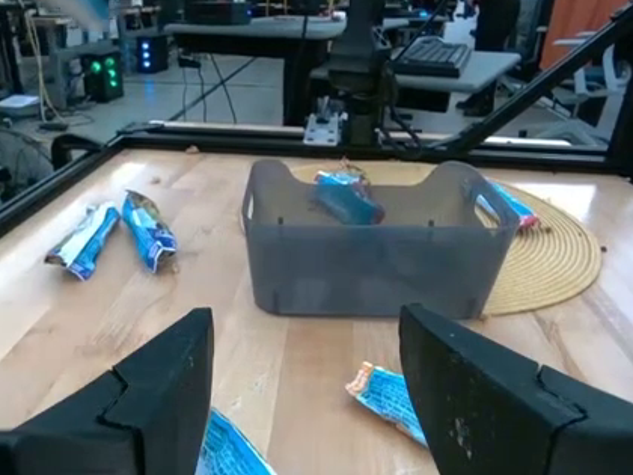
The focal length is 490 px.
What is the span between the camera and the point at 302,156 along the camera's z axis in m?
0.74

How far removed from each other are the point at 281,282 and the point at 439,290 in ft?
0.38

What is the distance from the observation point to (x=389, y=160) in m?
0.74

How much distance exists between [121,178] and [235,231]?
0.749ft

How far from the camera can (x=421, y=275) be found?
0.36 metres

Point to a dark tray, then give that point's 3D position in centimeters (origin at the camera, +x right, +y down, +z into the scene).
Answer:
(377,254), at (4.2, 1.2, 35.5)

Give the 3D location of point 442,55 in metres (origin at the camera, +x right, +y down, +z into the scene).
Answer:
(0.282, -0.415, 1.144)

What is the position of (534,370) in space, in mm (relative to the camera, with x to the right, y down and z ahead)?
(32, 20, 78)

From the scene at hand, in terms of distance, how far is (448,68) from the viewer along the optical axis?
1.03 metres

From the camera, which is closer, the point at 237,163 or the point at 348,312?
the point at 348,312

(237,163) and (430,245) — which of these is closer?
(430,245)

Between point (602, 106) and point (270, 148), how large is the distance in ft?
12.17

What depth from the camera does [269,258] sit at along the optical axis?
36.4 centimetres

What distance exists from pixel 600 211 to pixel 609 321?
0.24m

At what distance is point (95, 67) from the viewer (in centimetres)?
421.7

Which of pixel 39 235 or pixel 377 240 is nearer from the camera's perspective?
pixel 377 240

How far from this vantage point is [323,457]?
272 millimetres

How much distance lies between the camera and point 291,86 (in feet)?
3.88
